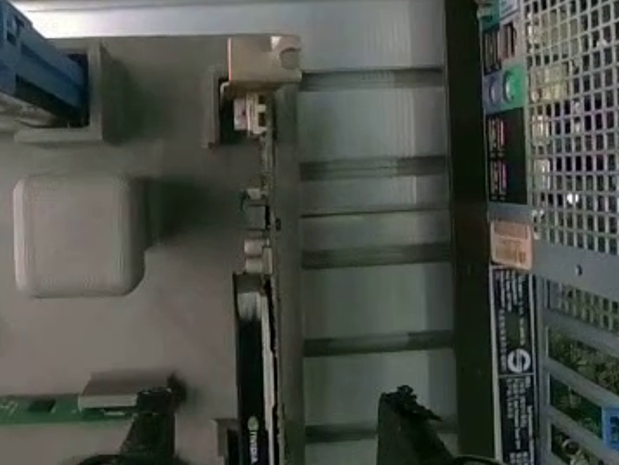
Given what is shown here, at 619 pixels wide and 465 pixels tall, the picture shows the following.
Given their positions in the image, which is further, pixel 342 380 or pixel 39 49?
pixel 342 380

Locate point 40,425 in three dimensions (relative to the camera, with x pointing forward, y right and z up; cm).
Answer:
(26.7, -10.7, -7.7)

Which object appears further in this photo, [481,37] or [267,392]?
[481,37]

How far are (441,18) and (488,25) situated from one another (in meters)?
0.029

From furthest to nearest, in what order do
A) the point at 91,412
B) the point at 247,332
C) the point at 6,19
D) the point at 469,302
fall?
the point at 469,302 → the point at 91,412 → the point at 247,332 → the point at 6,19

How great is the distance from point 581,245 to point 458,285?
78 mm

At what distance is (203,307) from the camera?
0.983 feet

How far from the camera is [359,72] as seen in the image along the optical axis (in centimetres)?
30.4

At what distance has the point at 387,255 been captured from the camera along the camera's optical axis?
31.2cm

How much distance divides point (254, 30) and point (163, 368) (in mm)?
155

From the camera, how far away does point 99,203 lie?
154 millimetres

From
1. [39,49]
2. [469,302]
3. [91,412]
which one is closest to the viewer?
[39,49]

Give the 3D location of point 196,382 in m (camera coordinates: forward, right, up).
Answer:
(0.302, -0.050, -0.066)

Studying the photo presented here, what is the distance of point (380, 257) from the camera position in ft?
1.023

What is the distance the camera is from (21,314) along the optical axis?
28.9 centimetres

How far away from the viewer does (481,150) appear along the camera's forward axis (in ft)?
0.968

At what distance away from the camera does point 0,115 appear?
0.211m

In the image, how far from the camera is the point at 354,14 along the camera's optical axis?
30.2 centimetres

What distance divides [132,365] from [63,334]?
33 mm

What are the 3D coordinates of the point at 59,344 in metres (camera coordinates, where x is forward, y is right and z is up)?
(0.292, -0.109, -0.049)

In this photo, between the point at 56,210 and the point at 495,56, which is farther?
the point at 495,56

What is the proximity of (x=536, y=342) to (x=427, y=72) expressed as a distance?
127mm

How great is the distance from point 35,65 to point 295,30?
139mm
